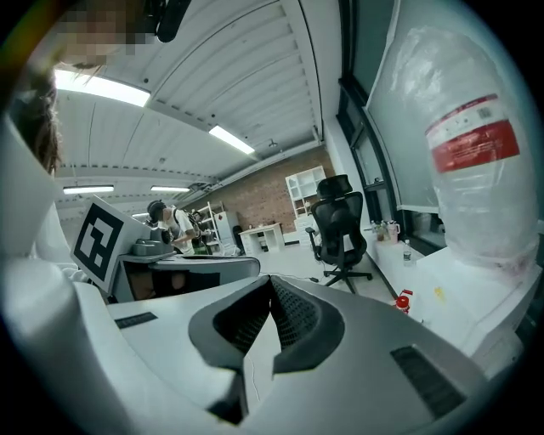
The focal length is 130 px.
[INFO] the point at (275, 251) to the point at (274, 98) depth separation: 1.85 m.
[INFO] distance camera to the point at (235, 115): 1.83 m.
[INFO] which nearer the point at (325, 275) or the person at (167, 222): The person at (167, 222).
[INFO] the point at (286, 167) range from camera: 3.58 m.
[INFO] the point at (193, 127) distance from lens: 1.56 m.
[INFO] range the point at (275, 251) to the person at (167, 222): 2.77 m.
[INFO] the point at (373, 144) depth value: 1.14 m.
